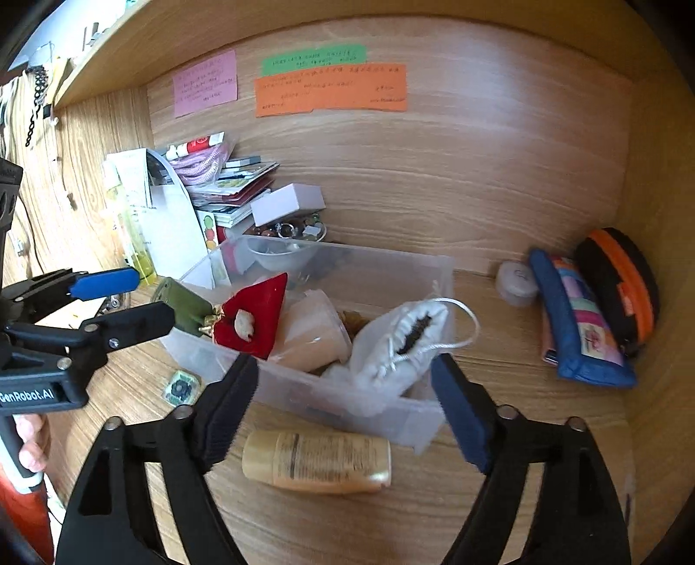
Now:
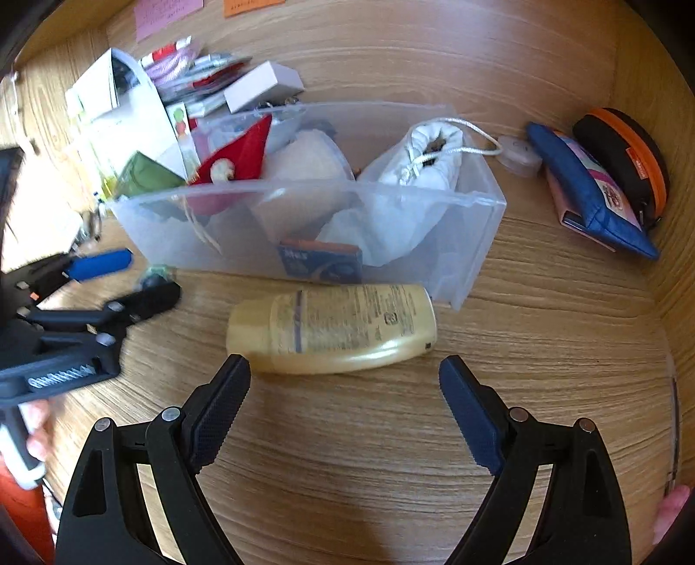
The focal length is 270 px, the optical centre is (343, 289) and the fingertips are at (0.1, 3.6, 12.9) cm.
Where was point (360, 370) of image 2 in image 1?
[333, 493]
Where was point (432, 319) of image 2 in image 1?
[388, 469]
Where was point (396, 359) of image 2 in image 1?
[359, 490]
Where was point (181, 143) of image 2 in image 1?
[210, 250]
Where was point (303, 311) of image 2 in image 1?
[298, 452]
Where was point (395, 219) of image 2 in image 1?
[371, 400]
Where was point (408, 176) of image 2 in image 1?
[385, 372]
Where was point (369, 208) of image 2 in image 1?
[354, 384]
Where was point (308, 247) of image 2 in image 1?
[306, 402]
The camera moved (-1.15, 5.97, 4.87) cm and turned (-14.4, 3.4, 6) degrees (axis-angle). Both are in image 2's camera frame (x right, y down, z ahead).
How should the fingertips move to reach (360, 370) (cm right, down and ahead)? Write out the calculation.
In image 1: (333, 493)
Lens distortion: too large to triangulate
Depth by eye ≈ 12.3 cm
Right of the camera = (x − centre x) × depth ÷ focal length = (360 − 343) × 12.3 ÷ 270 = 0.8 cm
Down from the camera = (y − centre y) × depth ÷ focal length = (370 − 289) × 12.3 ÷ 270 = 3.7 cm
From the fingertips = (right, down, depth) − fingertips = (0.8, 3.7, 12.3) − (0.1, 3.6, 12.9) = (0.7, 0.1, -0.6) cm
Would the fingertips close on that exact spot? yes
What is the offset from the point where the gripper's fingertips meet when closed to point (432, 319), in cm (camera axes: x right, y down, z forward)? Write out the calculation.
In image 1: (388, 469)
Lens distortion: too large to triangulate
Depth by eye ≈ 12.2 cm
Right of the camera ≈ 4.2 cm
Down from the camera ≈ 1.4 cm
From the fingertips = (right, down, depth) − fingertips = (4.2, 1.4, 12.2) − (0.1, 3.6, 12.9) = (4.1, -2.2, -0.7) cm
Would the fingertips close on that exact spot? no
